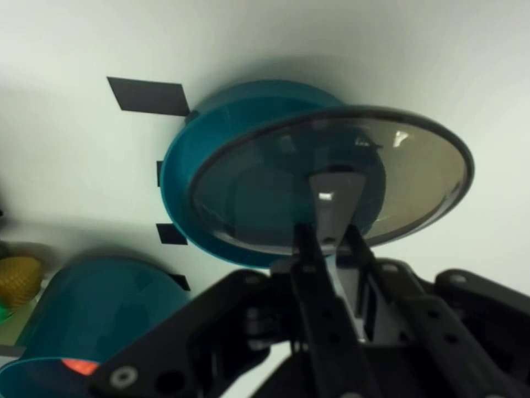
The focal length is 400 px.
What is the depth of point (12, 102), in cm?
21.1
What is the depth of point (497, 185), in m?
0.23
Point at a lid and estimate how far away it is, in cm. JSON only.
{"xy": [375, 155], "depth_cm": 14.3}
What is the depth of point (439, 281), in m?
0.12
